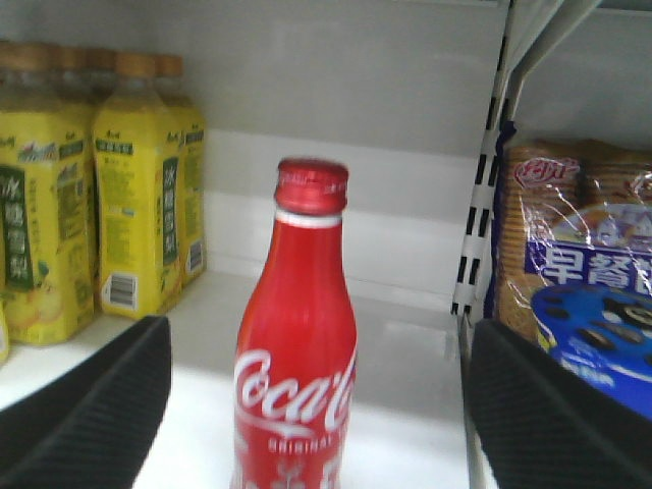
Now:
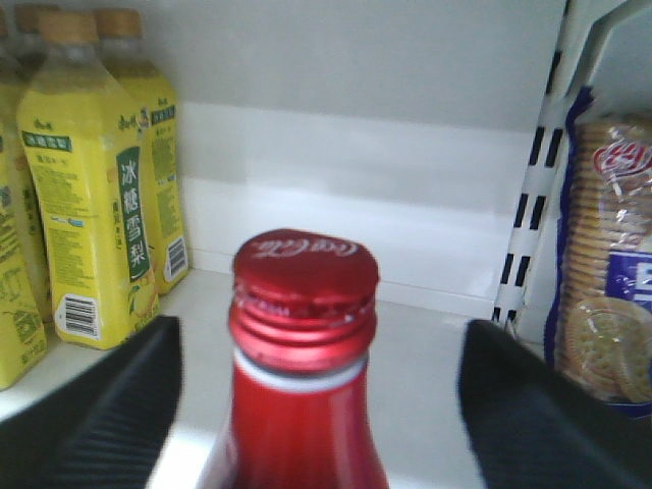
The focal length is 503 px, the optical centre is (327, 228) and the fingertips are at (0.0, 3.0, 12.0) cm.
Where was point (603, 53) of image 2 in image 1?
[519, 97]
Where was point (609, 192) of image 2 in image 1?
[526, 196]
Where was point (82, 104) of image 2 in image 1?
[143, 119]
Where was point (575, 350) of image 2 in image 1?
[505, 318]
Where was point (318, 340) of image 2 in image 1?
[318, 195]
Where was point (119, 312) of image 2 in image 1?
[153, 288]
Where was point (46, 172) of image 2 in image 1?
[109, 172]
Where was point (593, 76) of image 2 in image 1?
[514, 114]
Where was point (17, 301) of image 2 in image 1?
[79, 272]
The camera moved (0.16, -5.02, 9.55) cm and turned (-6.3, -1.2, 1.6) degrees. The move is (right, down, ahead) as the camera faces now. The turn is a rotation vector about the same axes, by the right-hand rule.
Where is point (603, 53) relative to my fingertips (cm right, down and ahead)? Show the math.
Same point in image 1: (519, 97)
Lens distortion: small
With the camera's turn undone = (519, 97) rotated by (6.3, 1.2, -1.6) degrees = (534, 29)
Shift in x = 534 - 603 = -69 px
Pixels from centre = 534 - 327 = 207 px
Depth = (focal length × move right - pixels from centre × move ahead) / shift = (503 × 0.16 - 207 × 9.55) / (-69) = (80.48 - 1976.85) / (-69) = -1896.37 / (-69) = 27.5 cm
Right of the camera ≈ 14.9 cm
Down from the camera ≈ -9.5 cm
From the fingertips = (right, down, depth) - fingertips = (14.9, -9.5, 27.5) - (0.0, 3.0, 12.0) = (14.9, -12.5, 15.5) cm
If I closed now, would that point be between the fingertips? no
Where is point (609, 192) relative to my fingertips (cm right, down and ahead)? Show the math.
Same point in image 1: (526, 196)
Lens distortion: small
With the camera's turn undone = (526, 196) rotated by (6.3, 1.2, -1.6) degrees = (539, 133)
Shift in x = 539 - 609 = -70 px
Pixels from centre = 539 - 327 = 212 px
Depth = (focal length × move right - pixels from centre × move ahead) / shift = (503 × 0.16 - 212 × 9.55) / (-70) = (80.48 - 2024.6) / (-70) = -1944.12 / (-70) = 27.8 cm
Right of the camera = (x - centre x) × depth / focal length = (609 - 327) × 27.8 / 503 = 15.6 cm
Down from the camera = (y - centre y) × depth / focal length = (192 - 228) × 27.8 / 503 = -2.0 cm
From the fingertips = (right, down, depth) - fingertips = (15.6, -2.0, 27.8) - (0.0, 3.0, 12.0) = (15.6, -5.0, 15.8) cm
If I closed now, would that point be between the fingertips? no
